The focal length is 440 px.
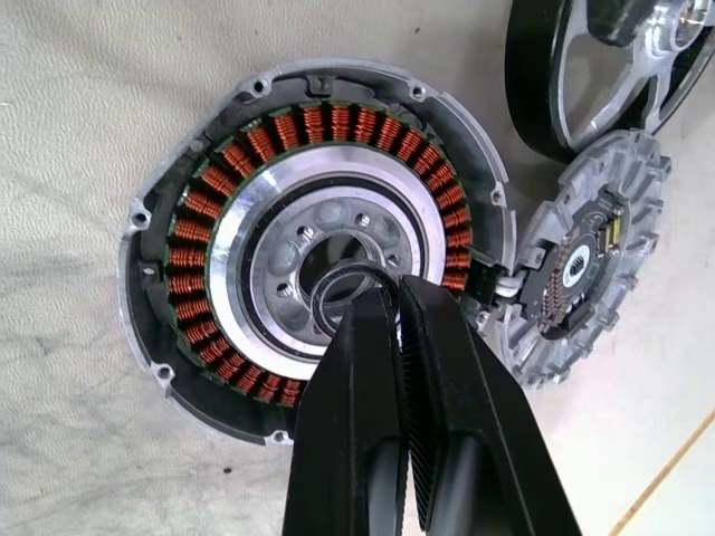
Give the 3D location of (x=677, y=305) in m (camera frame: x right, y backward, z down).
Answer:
(0.164, -0.217, 0.019)

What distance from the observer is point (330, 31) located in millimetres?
113

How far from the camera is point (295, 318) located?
0.115 m

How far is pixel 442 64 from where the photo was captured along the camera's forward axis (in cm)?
12.6

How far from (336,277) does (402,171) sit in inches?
1.25

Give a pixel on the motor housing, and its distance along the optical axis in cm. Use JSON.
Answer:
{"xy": [213, 235], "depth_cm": 10.1}

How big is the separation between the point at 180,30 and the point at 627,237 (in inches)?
6.24

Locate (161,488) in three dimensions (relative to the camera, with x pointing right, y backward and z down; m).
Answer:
(-0.061, -0.140, 0.071)

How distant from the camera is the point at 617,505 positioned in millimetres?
255

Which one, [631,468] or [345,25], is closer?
[345,25]

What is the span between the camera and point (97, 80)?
98 millimetres

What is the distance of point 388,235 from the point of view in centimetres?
11.8

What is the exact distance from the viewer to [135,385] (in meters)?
0.125

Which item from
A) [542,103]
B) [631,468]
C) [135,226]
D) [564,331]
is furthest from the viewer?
[631,468]

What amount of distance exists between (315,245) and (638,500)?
28.0cm

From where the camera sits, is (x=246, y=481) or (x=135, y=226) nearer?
(x=135, y=226)

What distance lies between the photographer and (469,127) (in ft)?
0.370

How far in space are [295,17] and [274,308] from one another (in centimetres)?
7.3
